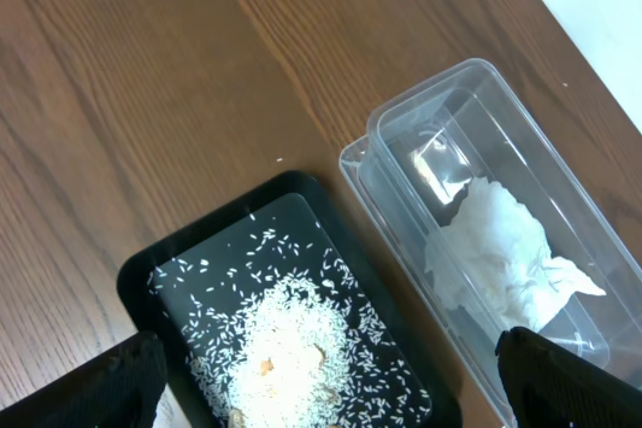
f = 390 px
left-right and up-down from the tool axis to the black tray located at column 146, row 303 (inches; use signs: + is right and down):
[-6.3, 6.0]
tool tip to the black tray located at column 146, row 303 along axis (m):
0.202
